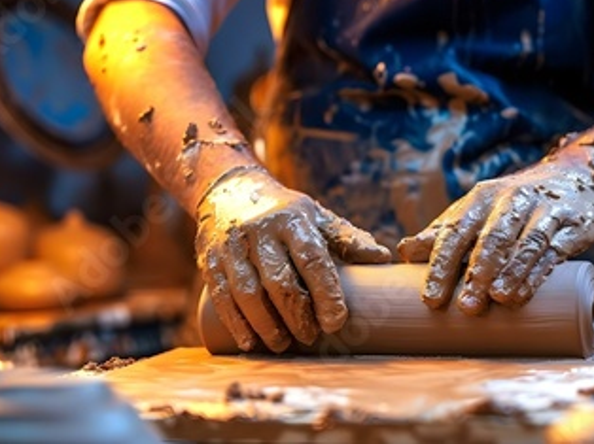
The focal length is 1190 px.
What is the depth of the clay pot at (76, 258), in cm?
312.5
